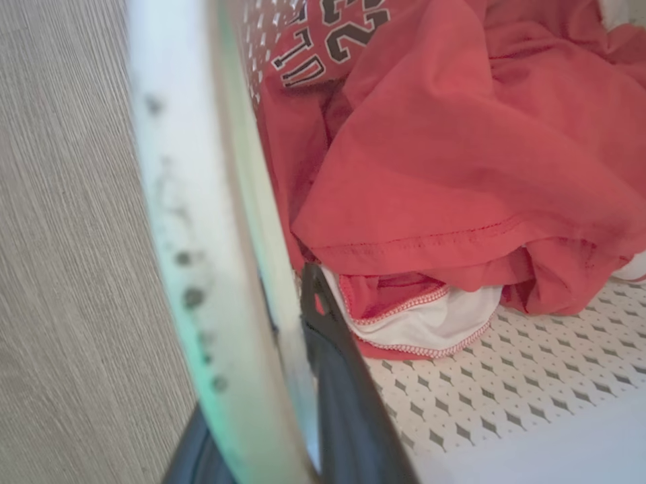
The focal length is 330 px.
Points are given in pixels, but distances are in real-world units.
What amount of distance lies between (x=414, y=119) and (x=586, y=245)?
0.386ft

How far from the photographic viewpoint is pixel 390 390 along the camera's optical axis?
0.17 m

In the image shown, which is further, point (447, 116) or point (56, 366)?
point (56, 366)

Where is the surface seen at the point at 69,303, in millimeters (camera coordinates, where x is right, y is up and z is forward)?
(-213, -52, 261)

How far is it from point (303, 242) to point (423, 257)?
56 millimetres

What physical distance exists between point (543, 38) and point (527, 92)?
46 millimetres

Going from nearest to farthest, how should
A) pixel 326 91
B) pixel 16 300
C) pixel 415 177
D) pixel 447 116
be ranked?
pixel 447 116 → pixel 415 177 → pixel 326 91 → pixel 16 300

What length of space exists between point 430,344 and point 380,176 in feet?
0.32

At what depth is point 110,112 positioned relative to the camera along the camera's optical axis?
0.830 feet

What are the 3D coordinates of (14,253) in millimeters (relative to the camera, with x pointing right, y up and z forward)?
(-253, -10, 247)

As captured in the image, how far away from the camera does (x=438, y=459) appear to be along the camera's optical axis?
136 mm

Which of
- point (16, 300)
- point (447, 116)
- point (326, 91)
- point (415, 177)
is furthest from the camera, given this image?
point (16, 300)

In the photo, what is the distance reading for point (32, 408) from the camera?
0.870ft

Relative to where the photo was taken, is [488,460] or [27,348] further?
[27,348]

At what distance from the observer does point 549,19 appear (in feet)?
0.56

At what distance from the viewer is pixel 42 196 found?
0.810ft

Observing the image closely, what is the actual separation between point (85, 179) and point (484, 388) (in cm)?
31.2

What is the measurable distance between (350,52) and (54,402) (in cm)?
35.8

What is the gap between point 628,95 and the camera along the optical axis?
0.16 m

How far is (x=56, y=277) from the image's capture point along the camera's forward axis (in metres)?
0.26

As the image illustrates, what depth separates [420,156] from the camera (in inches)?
5.17

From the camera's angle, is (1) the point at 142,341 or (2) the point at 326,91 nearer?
(2) the point at 326,91

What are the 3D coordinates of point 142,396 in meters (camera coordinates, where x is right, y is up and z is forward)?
(-0.160, -0.137, 0.283)
